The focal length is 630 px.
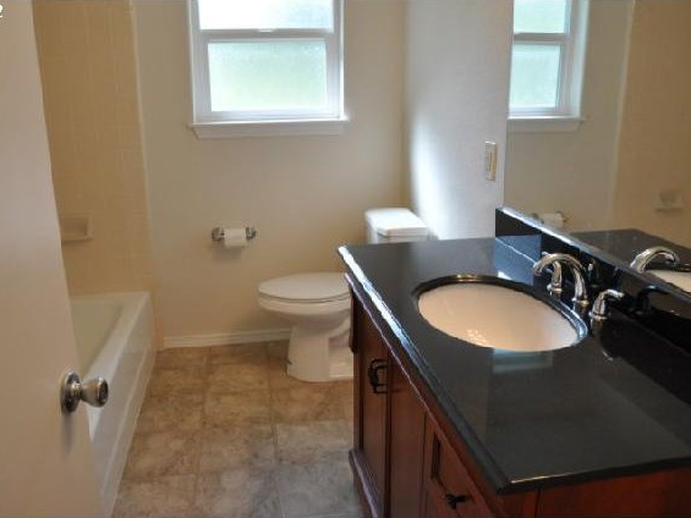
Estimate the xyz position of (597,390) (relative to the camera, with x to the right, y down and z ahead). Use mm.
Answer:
(419, 219, 1055)

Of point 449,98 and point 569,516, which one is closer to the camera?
point 569,516

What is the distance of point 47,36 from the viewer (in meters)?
2.79

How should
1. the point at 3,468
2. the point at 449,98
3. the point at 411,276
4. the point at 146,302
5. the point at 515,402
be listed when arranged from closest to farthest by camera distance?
the point at 3,468
the point at 515,402
the point at 411,276
the point at 449,98
the point at 146,302

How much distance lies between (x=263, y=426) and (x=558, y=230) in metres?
1.47

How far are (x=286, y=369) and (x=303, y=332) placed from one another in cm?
24

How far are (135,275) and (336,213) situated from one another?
1.07 meters

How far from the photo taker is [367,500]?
1.88 metres

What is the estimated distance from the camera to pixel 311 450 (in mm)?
2425

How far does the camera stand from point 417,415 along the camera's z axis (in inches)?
53.0

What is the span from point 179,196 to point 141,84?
0.55 meters

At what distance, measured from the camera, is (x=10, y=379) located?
33.4 inches

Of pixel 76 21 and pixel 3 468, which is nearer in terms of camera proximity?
pixel 3 468

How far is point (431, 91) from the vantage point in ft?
9.05

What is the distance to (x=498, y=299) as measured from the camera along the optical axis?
64.8 inches

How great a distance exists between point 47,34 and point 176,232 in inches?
41.7

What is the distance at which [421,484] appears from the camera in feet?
4.40

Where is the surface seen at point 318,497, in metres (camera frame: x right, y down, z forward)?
(-0.09, 0.81, 2.15)

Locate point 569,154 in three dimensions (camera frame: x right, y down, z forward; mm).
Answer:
(602, -281, 1708)

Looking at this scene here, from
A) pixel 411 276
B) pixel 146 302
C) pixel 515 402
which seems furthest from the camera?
pixel 146 302

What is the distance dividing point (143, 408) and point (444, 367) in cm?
196

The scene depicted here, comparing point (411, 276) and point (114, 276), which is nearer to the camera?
point (411, 276)

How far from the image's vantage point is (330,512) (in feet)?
6.80
